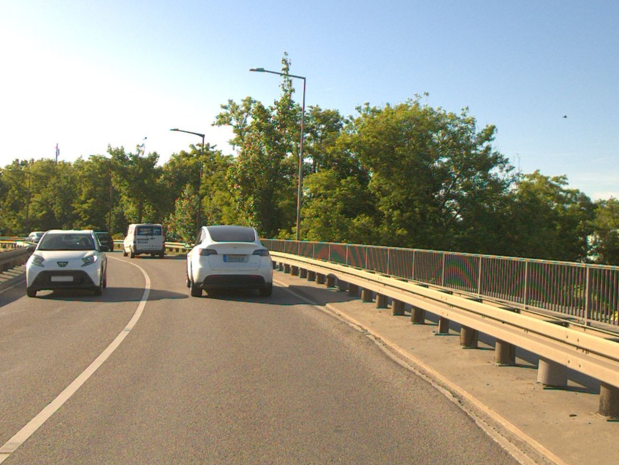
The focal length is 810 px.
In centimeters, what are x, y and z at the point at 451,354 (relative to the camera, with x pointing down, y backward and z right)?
(140, -983, 173)

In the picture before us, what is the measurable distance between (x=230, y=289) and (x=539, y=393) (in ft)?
37.4

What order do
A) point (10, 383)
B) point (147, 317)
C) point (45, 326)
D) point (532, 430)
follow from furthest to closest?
point (147, 317)
point (45, 326)
point (10, 383)
point (532, 430)

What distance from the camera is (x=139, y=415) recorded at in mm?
6818

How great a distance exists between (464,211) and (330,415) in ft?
117

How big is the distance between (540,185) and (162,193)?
29675mm

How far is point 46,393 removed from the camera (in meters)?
7.58

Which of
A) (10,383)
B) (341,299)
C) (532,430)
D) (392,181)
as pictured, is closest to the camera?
(532,430)

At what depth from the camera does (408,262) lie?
23609 mm

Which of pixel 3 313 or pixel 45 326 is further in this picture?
pixel 3 313

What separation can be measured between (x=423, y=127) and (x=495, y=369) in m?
32.0

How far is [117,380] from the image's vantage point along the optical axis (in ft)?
27.1

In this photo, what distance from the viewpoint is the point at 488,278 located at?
1765 cm

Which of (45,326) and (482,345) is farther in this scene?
(45,326)

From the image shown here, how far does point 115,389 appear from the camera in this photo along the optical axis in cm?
790

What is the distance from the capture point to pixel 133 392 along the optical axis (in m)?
7.67

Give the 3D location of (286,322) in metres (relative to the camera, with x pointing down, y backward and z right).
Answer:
(1.48, -13.88, -0.39)

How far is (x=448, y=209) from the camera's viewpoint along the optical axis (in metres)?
42.6

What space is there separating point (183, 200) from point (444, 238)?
43244 millimetres

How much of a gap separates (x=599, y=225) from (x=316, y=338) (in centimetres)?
3884

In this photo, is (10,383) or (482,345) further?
(482,345)

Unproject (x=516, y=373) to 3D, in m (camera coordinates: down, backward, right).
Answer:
(1.40, -8.45, 2.15)

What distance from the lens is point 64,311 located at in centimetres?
1555
